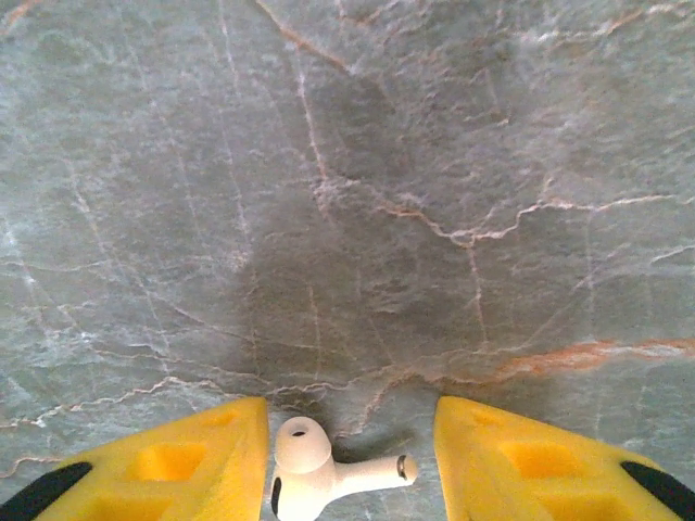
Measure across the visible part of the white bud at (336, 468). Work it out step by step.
True size ≈ 3.2 cm
Endpoints: (275, 468), (417, 468)
Apparent size = 417 - 275 = 142 px
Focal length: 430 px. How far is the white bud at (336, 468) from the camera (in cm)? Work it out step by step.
Depth = focal length · true size / apparent size = 430 · 3.2 / 142 = 9.7 cm
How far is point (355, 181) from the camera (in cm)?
7.4
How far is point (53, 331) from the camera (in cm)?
10.2
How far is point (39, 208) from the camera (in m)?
0.09
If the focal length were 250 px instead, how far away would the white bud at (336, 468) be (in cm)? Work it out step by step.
Depth = focal length · true size / apparent size = 250 · 3.2 / 142 = 5.6 cm
